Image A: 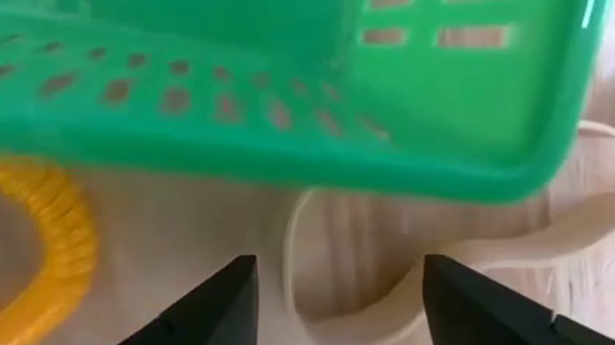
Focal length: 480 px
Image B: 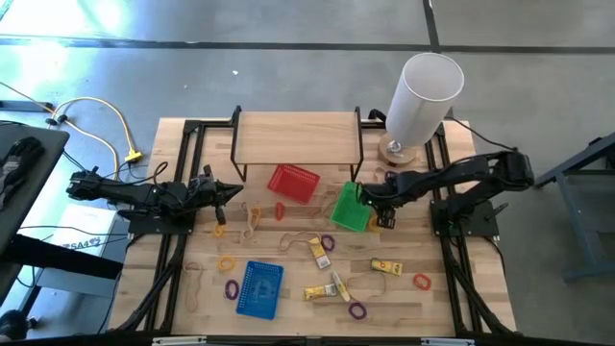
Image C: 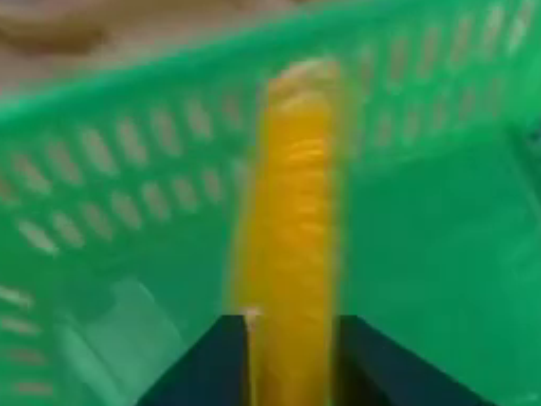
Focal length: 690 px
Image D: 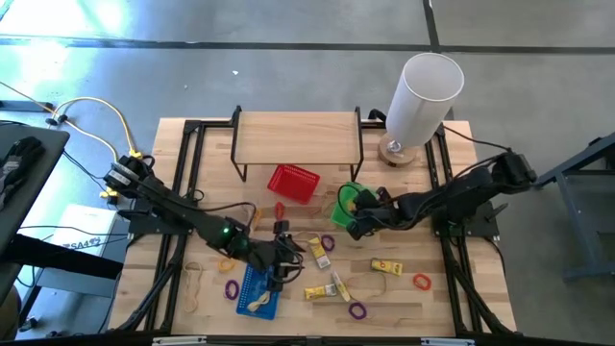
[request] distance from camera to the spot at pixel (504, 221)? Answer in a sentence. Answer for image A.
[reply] The distance between the camera and the spot at pixel (504, 221) comes out to 5.1 inches.
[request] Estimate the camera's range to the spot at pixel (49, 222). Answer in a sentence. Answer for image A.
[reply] The picture puts the spot at pixel (49, 222) at a depth of 3.9 inches.
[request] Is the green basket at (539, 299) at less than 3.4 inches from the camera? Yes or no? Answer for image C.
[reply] No.
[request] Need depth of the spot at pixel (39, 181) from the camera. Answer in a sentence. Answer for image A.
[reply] The camera depth at the spot at pixel (39, 181) is 3.9 inches.
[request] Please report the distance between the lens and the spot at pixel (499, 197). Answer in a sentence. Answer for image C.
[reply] The picture puts the spot at pixel (499, 197) at a depth of 6.8 inches.
